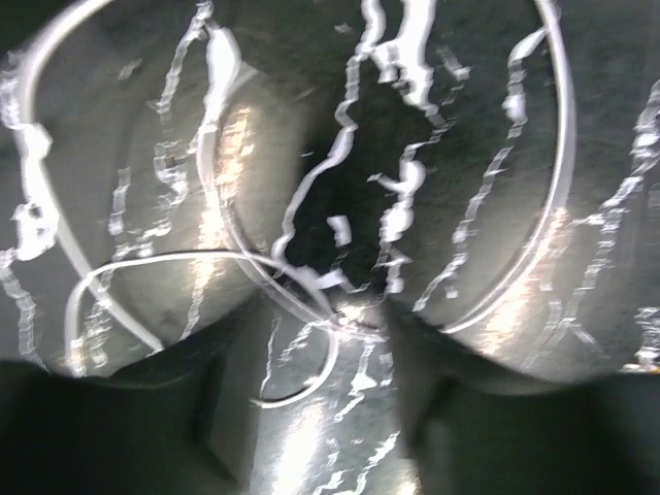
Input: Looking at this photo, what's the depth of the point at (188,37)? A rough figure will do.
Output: It's roughly 0.12 m from the lens.
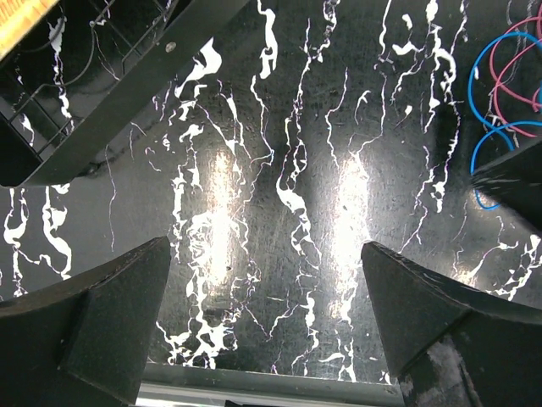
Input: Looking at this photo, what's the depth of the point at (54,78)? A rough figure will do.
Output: It's roughly 0.28 m from the lens.
